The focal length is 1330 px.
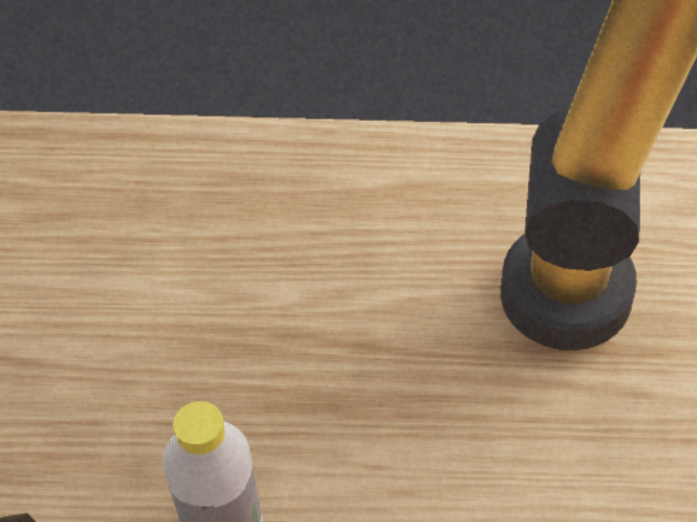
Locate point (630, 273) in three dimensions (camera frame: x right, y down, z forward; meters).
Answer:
(0.217, 0.009, 1.014)

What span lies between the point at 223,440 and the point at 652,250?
418 millimetres

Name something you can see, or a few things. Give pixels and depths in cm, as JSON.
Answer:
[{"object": "bottle", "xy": [213, 484], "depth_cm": 83.8}]

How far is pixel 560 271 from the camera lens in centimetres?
97.1

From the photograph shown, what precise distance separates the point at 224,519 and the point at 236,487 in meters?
0.035

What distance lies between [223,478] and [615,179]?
0.321m

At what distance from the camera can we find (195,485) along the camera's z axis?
33.02 inches

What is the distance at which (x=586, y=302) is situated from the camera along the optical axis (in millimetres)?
998

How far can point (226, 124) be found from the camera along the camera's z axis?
116.6 centimetres

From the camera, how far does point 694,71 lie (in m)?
2.364

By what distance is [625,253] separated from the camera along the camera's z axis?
920 mm

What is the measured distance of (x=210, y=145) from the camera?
115.2cm

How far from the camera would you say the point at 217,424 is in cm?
82.1

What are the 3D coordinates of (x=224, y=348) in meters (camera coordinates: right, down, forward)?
(-0.094, 0.067, 1.027)
